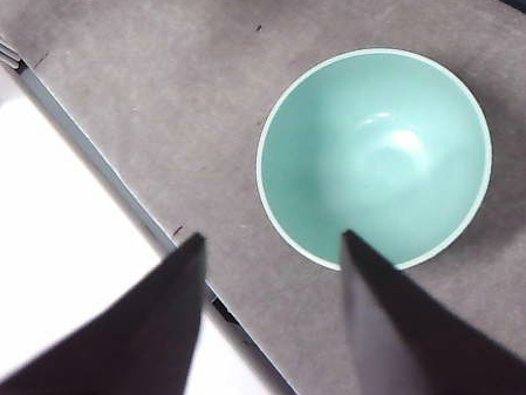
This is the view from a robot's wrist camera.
**Question:** From where this photo was taken, how far away is the empty teal bowl at x=374, y=154 (m)?
**Answer:** 0.322 m

**Question:** Does the end effector need a leftward or rightward shift to align with the empty teal bowl at x=374, y=154?
**Answer:** right

